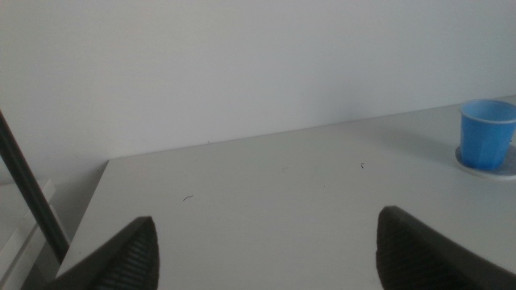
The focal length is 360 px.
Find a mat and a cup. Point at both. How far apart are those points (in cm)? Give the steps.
Mat: at (508, 168), depth ≈ 50.3 cm
Cup: at (485, 133), depth ≈ 46.9 cm
Difference across the image ≈ 7.1 cm
Depth difference = 50.3 - 46.9 = 3.4 cm
Straight-line distance = √(difference across the image² + depth difference²) = √(7.1² + 3.4²) = 7.9 cm
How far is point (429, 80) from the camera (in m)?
0.656
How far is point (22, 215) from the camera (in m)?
0.520
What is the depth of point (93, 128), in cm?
62.3
